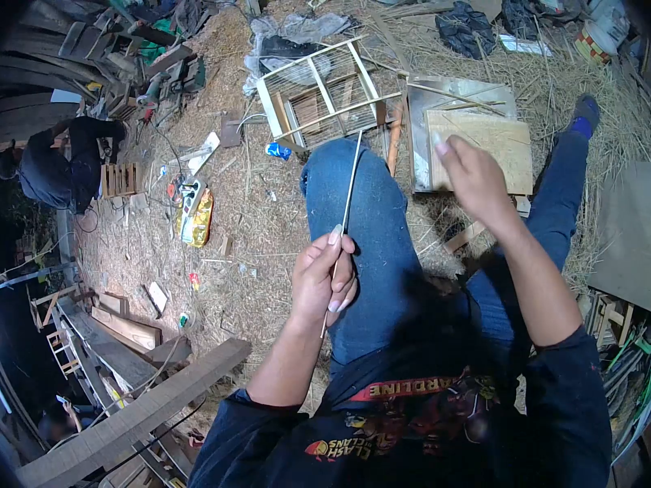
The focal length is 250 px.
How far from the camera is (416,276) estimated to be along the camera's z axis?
1.324 ft

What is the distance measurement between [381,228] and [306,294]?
5.06 inches

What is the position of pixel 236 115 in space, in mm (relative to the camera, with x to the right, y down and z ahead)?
(-361, -524, 877)

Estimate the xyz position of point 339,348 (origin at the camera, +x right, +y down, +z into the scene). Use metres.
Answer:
(0.027, 0.197, 0.444)

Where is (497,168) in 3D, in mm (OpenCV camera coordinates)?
(220, -99, 258)

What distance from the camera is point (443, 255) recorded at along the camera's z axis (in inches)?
28.73

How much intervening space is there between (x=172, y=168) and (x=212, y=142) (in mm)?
320

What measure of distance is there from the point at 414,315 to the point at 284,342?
213 mm

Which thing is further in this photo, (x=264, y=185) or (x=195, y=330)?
(x=195, y=330)

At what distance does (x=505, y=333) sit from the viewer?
35.3 centimetres

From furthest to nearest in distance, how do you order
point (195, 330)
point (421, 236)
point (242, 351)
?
point (195, 330) > point (242, 351) > point (421, 236)

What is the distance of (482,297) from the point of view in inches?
16.13

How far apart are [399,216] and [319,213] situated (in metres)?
0.112

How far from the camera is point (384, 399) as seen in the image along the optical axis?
28.9 centimetres

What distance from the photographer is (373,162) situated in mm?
313

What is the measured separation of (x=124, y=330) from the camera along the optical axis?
1.297 m

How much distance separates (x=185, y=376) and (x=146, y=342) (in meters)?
0.872

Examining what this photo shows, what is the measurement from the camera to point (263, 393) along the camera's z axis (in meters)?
0.339

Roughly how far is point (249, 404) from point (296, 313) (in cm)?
20.6

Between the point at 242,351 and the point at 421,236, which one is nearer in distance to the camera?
the point at 421,236

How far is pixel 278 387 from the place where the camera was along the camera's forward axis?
0.334 meters

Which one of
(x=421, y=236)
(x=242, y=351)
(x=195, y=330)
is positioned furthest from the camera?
(x=195, y=330)

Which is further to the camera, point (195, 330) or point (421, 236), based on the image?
point (195, 330)
